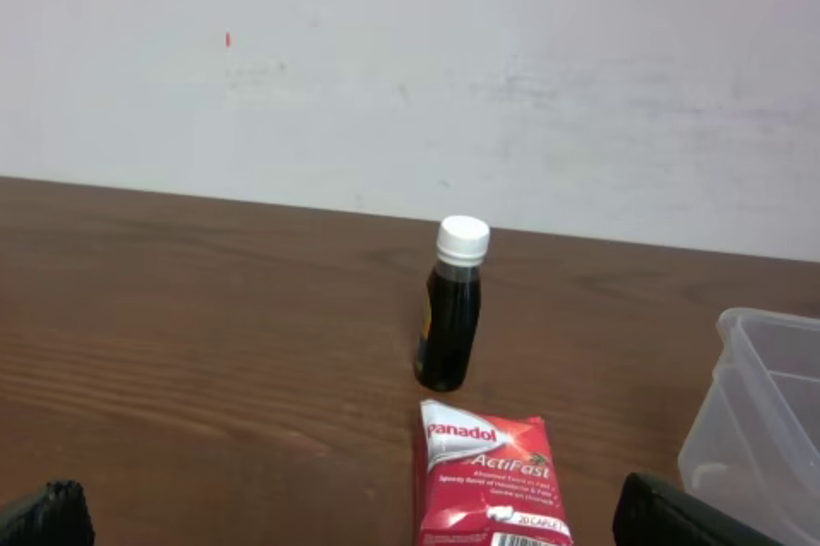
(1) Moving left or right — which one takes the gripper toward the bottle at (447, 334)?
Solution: Right.
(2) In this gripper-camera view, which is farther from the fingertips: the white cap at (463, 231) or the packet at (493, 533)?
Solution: The white cap.
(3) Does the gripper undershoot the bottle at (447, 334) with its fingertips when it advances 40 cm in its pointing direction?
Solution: No.
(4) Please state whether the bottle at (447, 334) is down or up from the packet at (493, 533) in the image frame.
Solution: Up.
